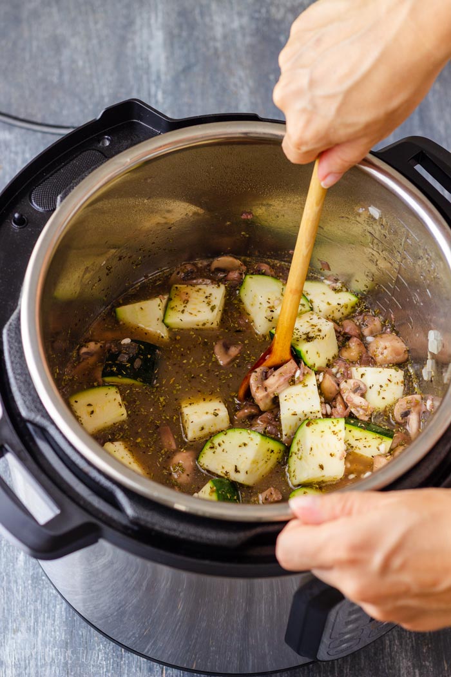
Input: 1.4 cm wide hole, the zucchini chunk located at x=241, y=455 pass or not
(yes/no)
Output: no
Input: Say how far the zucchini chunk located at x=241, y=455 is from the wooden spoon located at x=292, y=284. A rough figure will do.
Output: 10 cm
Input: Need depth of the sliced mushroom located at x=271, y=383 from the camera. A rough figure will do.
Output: 62 cm
